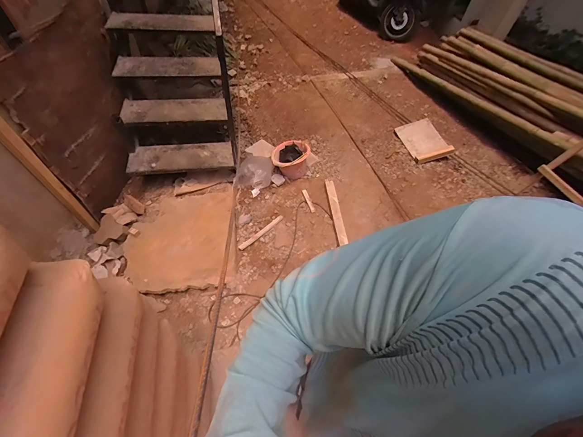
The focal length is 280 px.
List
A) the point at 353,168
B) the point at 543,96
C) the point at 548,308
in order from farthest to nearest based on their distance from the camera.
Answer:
1. the point at 353,168
2. the point at 543,96
3. the point at 548,308

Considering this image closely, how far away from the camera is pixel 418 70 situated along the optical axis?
2.33 meters

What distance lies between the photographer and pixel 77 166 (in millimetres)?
1571

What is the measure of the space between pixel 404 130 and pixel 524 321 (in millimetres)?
2261

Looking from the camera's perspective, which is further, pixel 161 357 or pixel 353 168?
pixel 353 168

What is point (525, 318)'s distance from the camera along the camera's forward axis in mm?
161

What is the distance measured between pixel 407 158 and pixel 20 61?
7.374ft

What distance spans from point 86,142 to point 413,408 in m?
1.95

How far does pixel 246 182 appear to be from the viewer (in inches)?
78.86

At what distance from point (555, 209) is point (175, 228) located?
1761 millimetres

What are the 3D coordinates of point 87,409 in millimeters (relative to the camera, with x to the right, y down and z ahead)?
(-351, 329, 480)

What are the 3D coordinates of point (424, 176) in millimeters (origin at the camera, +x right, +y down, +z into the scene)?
(928, -292, 1948)

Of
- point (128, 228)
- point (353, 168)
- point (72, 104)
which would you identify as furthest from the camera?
point (353, 168)

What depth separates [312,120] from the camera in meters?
2.34

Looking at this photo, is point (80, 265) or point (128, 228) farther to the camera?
point (128, 228)

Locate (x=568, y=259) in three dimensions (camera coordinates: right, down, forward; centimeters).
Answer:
(15.2, 2.3, 15.3)

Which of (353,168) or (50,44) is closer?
(50,44)

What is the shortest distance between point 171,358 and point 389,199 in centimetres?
157.9

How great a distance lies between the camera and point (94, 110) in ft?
5.60

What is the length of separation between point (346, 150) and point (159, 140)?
1.47m

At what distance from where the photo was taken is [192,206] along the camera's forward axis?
1.82 meters

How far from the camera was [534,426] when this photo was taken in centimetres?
14.6

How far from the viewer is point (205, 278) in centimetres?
150.7
